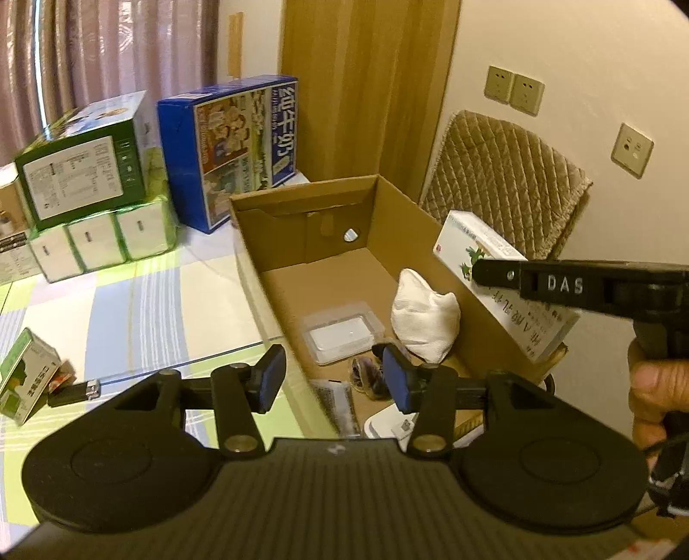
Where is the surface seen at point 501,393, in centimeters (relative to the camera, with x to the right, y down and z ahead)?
(4.6, 3.4, 7.6)

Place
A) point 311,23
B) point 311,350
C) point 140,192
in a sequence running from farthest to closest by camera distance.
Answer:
point 311,23 → point 140,192 → point 311,350

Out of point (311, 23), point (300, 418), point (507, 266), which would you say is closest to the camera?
point (507, 266)

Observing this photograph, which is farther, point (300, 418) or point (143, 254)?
point (143, 254)

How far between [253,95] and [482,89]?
607 millimetres

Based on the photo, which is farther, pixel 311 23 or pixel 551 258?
pixel 551 258

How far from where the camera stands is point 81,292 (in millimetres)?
381

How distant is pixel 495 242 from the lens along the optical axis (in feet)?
0.689

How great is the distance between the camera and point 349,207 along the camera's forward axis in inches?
17.70

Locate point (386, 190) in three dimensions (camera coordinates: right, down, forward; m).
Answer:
(0.070, -0.113, 0.428)

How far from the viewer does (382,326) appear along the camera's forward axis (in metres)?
0.400

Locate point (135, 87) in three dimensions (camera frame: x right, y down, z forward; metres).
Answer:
(-0.823, -0.762, 0.966)

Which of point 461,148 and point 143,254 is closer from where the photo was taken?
point 143,254

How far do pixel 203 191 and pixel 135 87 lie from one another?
101.9 cm

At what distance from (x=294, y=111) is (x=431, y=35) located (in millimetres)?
462

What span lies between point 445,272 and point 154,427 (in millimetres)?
349

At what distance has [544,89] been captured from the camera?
0.539 metres

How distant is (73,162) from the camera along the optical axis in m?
0.309

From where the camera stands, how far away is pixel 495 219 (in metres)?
0.721

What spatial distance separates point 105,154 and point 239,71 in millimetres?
675

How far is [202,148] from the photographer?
0.421m

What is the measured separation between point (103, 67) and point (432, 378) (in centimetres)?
151.7

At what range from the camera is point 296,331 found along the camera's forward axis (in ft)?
1.266
